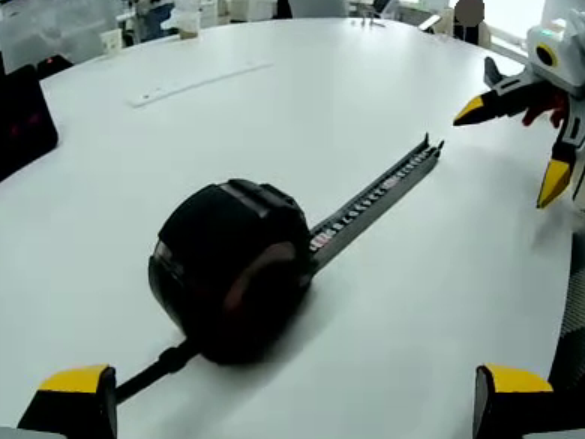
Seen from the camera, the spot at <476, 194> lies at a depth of 297 mm.
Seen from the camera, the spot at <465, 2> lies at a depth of 1541 mm.
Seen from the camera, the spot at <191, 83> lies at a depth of 506 mm.
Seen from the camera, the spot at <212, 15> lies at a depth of 4956 mm.
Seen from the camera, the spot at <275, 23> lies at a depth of 1143 mm.
